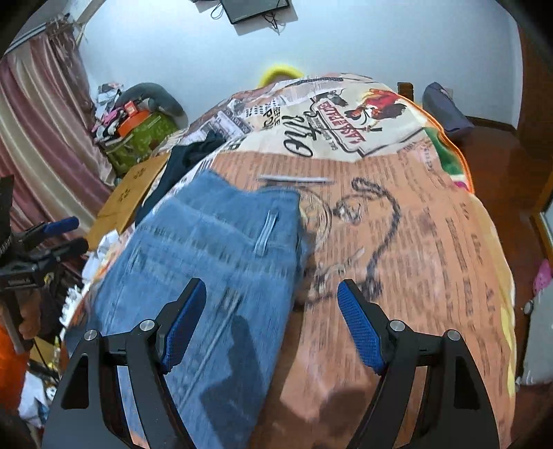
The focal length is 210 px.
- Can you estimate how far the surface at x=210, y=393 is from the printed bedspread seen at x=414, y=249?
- ~227 millimetres
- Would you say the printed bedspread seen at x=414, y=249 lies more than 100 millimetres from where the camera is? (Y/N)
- Y
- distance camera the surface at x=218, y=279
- ~182 millimetres
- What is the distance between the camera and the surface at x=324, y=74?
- ~607 millimetres
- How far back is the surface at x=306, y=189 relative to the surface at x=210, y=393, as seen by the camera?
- ~214 millimetres
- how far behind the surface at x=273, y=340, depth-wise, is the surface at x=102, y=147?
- ~1218 millimetres
